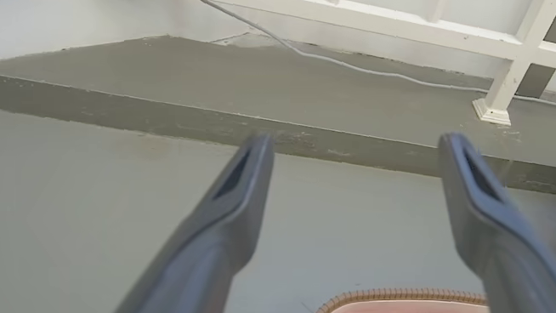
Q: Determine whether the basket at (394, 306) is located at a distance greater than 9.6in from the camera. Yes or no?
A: Yes.
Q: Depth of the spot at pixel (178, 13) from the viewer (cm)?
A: Looks like 92.1cm.
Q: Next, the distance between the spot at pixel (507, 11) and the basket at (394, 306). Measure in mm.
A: Approximately 838mm.
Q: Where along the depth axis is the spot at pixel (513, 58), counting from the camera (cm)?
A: Looks like 74.9cm.
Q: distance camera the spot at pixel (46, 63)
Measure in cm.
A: I'd say 80.4cm.
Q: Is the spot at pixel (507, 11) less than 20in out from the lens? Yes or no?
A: No.
